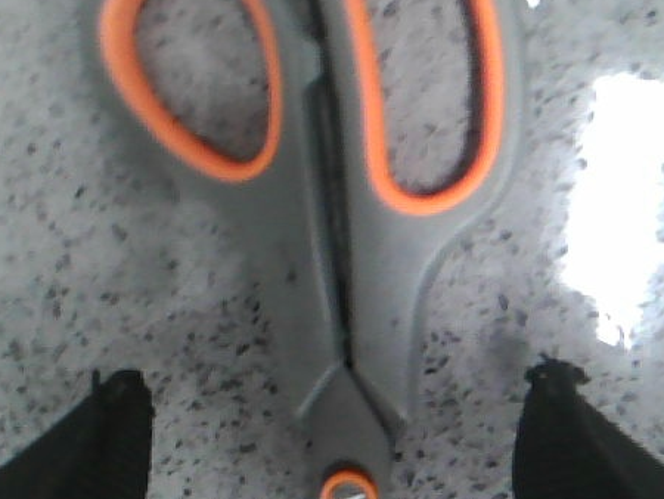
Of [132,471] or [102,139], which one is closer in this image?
[132,471]

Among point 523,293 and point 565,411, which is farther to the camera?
point 523,293

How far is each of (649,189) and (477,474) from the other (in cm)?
6.1

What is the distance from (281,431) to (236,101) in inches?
2.56

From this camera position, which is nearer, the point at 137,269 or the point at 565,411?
the point at 565,411

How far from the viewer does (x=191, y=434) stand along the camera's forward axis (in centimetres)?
14.7

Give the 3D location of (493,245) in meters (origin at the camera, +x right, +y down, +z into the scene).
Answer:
(0.030, -0.001, 0.135)

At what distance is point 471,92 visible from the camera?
0.132m

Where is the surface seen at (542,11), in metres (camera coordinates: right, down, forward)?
(0.037, -0.042, 0.128)

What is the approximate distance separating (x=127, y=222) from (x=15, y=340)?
0.111 ft

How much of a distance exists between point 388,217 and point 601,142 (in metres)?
0.040

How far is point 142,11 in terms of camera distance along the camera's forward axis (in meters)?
0.139

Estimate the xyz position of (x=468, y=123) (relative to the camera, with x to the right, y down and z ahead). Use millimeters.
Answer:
(25, -23, 132)

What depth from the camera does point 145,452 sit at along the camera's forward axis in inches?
4.38

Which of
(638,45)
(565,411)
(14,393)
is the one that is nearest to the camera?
(565,411)

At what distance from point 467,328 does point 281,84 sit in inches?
2.23

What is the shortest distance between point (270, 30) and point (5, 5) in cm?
5.6

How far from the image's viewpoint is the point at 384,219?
128mm

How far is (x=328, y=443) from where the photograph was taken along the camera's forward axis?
137 mm

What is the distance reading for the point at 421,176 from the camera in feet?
0.444

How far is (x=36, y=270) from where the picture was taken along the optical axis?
0.147 meters

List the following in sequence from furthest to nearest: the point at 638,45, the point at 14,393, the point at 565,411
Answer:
1. the point at 14,393
2. the point at 638,45
3. the point at 565,411

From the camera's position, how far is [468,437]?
0.139 meters
